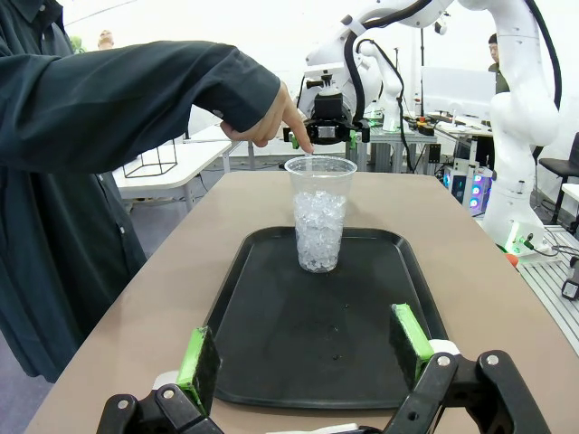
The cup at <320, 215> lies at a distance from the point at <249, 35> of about 323.5 cm.
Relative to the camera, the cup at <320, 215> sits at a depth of 40.7 cm.
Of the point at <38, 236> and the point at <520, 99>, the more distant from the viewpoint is the point at <520, 99>.
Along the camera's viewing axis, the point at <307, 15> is 283.6 cm out.
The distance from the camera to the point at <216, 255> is 50.8 cm.
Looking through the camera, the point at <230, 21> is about 292.1 cm away.
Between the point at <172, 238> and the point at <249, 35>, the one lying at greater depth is the point at <249, 35>.
